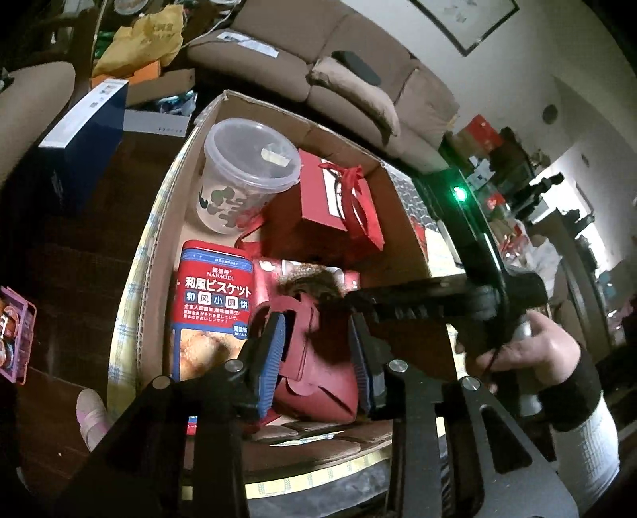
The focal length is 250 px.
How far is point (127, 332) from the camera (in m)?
0.183
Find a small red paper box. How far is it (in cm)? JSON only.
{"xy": [313, 223], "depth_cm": 26.2}
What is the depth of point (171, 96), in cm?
69.4
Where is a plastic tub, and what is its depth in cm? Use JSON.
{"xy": [253, 162], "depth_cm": 24.2}
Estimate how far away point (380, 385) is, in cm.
7.1
